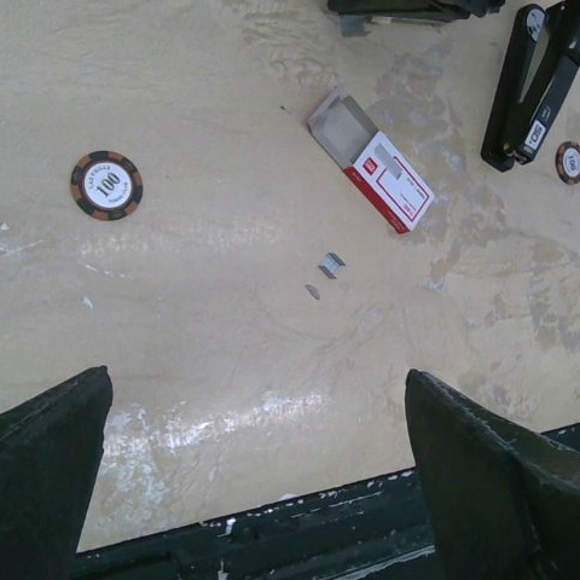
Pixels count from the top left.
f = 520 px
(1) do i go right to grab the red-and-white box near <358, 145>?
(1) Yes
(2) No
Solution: (1)
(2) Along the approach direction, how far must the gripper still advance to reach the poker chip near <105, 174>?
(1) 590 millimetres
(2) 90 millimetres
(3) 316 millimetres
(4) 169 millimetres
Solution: (4)
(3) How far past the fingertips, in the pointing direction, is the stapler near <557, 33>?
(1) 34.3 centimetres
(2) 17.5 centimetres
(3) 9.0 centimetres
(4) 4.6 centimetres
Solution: (1)
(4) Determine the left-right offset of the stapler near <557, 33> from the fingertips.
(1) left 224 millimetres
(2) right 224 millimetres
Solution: (2)
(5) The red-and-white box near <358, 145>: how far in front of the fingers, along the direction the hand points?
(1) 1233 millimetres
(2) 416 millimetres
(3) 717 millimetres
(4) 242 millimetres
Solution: (4)
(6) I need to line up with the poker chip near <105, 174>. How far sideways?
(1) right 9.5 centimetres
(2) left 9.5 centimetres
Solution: (2)
